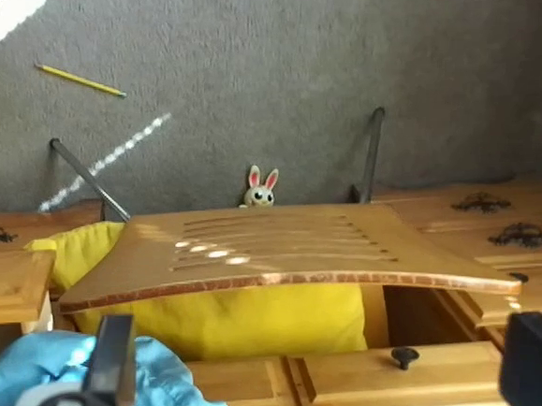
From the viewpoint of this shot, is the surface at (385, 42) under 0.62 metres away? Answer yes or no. No.
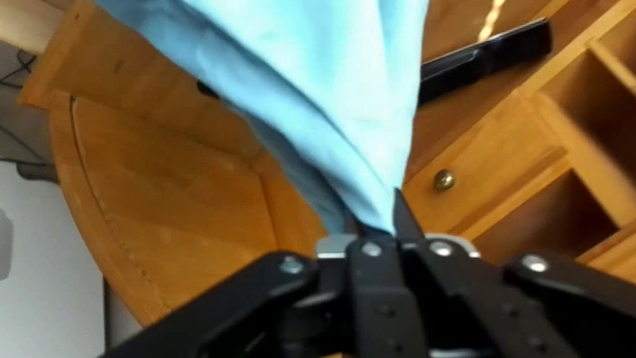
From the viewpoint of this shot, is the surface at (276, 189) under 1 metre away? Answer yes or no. Yes.
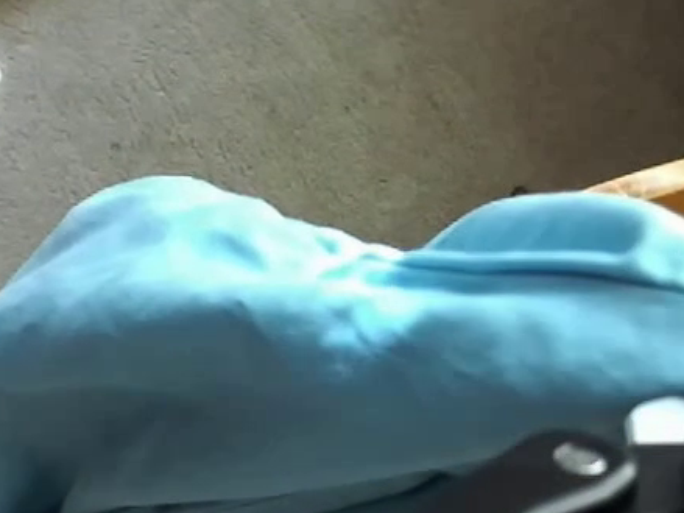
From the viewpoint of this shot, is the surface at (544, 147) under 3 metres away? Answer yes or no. Yes.
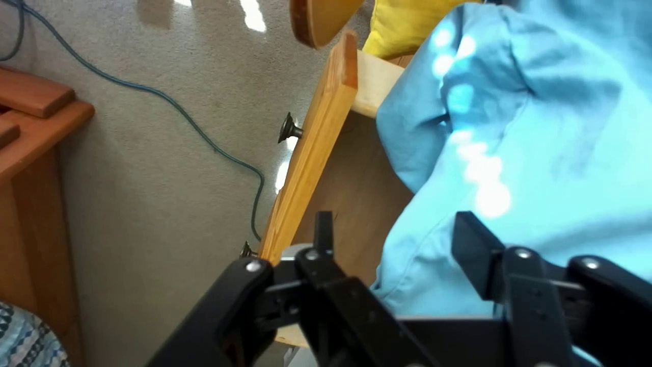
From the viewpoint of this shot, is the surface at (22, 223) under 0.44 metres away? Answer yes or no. No.
